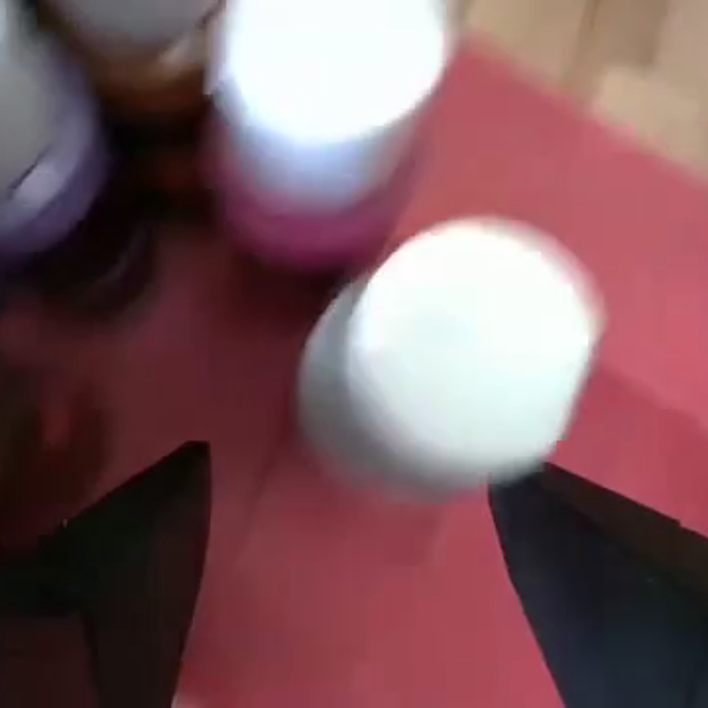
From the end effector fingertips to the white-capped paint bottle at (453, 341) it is 2.0 in.
